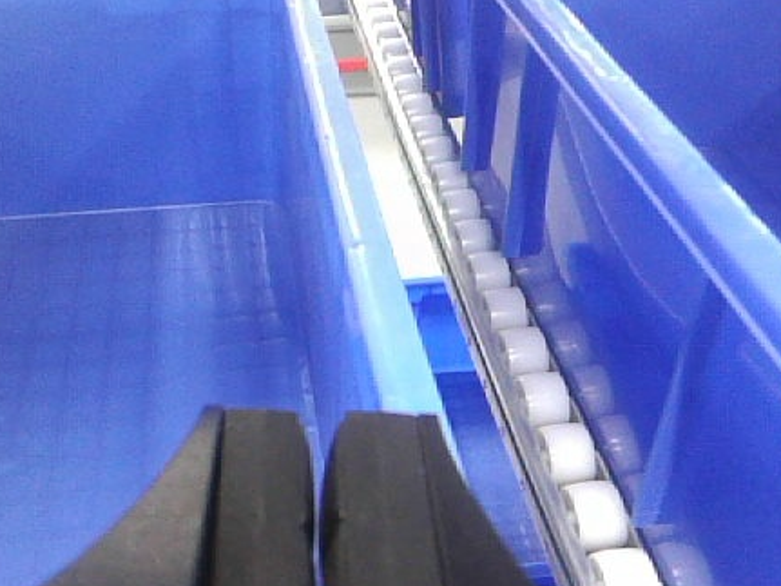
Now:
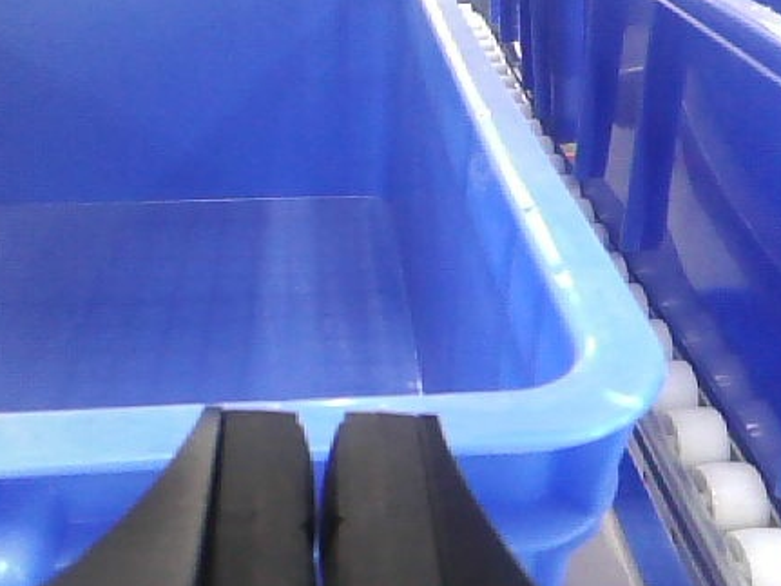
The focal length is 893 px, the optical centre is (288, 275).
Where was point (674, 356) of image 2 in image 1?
[549, 364]
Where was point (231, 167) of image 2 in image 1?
[123, 179]
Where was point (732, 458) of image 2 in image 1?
[597, 475]
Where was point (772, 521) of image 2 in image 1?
[630, 540]
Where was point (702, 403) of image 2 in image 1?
[572, 417]
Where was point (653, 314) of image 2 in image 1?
[531, 320]
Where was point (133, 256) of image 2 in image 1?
[27, 282]
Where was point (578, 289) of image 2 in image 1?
hidden
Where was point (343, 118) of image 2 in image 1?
[233, 129]
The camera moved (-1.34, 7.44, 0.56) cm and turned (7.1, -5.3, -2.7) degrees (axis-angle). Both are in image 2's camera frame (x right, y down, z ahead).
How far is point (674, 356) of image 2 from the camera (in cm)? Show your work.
Match in image 1: (549, 364)
Lens distortion: small
Without the rotation = (549, 364) rotated by (-7.1, 5.3, 2.7) degrees = (641, 498)
Parallax in y = 498 - 356 = 142 px
Pixels from centre = 498 - 275 = 223 px
Depth = (focal length * move down - pixels from centre * move ahead) / parallax = (893 * 7.44 - 223 * 0.56) / 142 = (6643.92 - 124.88) / 142 = 6519.04 / 142 = 45.9 cm
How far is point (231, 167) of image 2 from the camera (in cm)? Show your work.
Match in image 1: (123, 179)
Lens distortion: small
Without the rotation = (123, 179) rotated by (-7.1, 5.3, 2.7) degrees = (210, 285)
Parallax in y = 285 - 167 = 118 px
Pixels from centre = 285 - 275 = 10 px
Depth = (focal length * move down - pixels from centre * move ahead) / parallax = (893 * 7.44 - 10 * 0.56) / 118 = (6643.92 - 5.6) / 118 = 6638.32 / 118 = 56.3 cm
